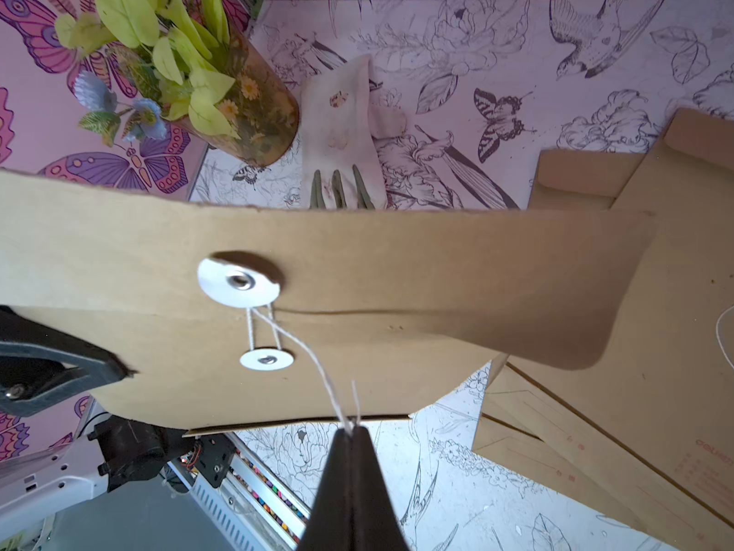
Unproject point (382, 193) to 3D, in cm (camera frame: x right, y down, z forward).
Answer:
(2.0, -10.8, 43.5)

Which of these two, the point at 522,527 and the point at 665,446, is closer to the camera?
the point at 665,446

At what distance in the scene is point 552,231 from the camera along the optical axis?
8.3cm

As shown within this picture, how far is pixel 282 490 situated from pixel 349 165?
46.3cm

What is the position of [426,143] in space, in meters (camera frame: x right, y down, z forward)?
(0.081, -0.172, 0.434)

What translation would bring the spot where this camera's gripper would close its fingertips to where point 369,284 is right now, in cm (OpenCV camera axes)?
(0.5, -4.6, 0.1)

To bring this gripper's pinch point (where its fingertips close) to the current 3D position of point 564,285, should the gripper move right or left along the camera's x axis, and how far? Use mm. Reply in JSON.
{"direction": "right", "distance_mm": 63}

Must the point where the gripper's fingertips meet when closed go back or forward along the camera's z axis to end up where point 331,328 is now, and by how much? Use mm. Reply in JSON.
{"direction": "forward", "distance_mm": 22}

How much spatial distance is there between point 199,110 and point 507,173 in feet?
1.195

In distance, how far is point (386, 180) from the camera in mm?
451

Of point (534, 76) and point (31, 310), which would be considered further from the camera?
point (534, 76)

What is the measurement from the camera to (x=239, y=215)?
78mm

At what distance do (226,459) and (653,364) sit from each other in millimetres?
569

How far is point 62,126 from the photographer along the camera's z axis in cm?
47.4

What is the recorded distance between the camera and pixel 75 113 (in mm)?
482

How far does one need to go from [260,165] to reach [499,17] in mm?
408

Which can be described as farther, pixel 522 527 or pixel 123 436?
pixel 123 436

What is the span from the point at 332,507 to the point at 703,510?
15.81 inches

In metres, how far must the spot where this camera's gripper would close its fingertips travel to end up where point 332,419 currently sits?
0.198

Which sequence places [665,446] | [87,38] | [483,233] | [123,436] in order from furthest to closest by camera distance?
[123,436] > [87,38] > [665,446] > [483,233]

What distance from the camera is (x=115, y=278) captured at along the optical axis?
96 millimetres

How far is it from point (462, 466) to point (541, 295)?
34.5 cm

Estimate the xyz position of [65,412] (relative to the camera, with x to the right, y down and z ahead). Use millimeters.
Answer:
(-652, 275, 637)

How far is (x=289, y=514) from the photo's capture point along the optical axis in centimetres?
44.8

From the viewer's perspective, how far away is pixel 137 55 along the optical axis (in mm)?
391

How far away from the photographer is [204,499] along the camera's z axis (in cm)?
50.8

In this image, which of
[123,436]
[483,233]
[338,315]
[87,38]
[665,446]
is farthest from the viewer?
[123,436]
